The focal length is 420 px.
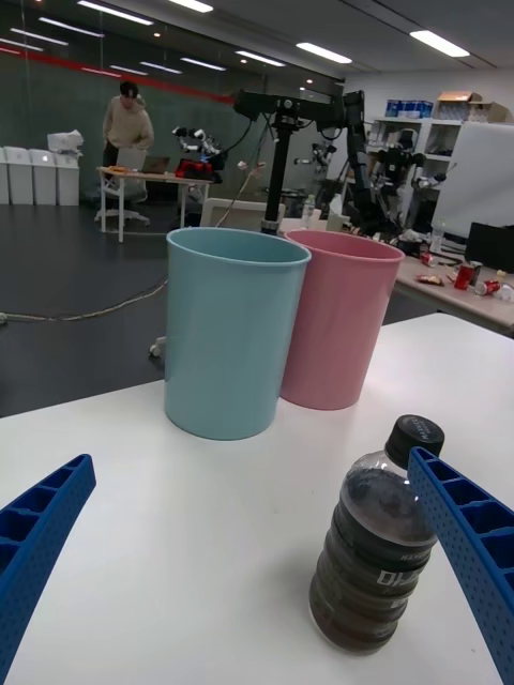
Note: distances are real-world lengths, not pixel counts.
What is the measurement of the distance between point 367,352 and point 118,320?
2.646 metres

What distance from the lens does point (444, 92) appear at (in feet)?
21.313

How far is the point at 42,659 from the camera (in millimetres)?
273

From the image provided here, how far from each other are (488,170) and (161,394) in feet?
21.288

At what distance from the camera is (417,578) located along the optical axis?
278 mm

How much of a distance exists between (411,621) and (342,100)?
0.993 meters

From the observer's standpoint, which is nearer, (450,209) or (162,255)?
(162,255)

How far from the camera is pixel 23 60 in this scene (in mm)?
5572

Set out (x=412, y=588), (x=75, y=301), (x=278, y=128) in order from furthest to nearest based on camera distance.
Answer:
(x=75, y=301) → (x=278, y=128) → (x=412, y=588)

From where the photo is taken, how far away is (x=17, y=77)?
5.594 m

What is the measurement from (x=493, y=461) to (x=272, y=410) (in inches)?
11.49

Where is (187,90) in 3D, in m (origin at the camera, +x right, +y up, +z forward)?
(-1.094, 4.154, 6.804)

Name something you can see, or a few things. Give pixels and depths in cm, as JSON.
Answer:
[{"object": "pet bottle", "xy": [378, 551], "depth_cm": 26.1}]

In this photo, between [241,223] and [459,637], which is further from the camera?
[241,223]

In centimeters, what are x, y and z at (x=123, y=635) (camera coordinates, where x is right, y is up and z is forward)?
(-9.2, -20.4, 29.2)

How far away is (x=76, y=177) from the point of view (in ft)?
19.774

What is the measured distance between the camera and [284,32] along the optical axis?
6045 millimetres

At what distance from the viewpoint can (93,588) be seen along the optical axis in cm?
32.0
